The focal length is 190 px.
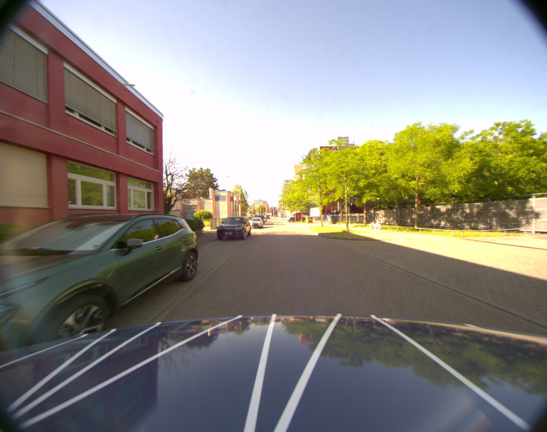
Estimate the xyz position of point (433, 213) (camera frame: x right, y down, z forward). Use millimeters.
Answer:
(16296, -442, 19719)

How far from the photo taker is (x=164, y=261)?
3.63 meters

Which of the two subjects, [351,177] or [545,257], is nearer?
[545,257]

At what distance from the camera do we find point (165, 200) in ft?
52.3

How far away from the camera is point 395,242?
1030 centimetres

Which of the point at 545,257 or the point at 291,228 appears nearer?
the point at 545,257

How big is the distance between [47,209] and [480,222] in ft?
84.9

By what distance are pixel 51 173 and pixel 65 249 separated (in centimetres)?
703

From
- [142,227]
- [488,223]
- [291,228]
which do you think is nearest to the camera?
[142,227]

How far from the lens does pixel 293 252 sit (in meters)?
8.40

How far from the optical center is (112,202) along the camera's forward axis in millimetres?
9804

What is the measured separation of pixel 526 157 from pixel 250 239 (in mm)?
20873

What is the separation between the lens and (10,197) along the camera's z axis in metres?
5.95

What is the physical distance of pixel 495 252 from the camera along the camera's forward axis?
24.0 feet

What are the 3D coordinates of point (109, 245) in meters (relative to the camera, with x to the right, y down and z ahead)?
(-2.33, 0.39, 2.70)

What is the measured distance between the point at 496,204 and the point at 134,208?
81.2 ft

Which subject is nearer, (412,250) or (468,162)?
(412,250)

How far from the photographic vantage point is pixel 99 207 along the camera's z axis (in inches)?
398

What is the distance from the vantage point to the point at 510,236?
1072 cm

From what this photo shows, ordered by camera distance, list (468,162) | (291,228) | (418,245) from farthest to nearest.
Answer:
(291,228) > (468,162) > (418,245)

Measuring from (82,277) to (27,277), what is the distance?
17.1 inches

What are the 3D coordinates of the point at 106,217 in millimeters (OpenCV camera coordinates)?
(-8103, -50, 9251)

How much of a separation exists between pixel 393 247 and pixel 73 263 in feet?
35.1
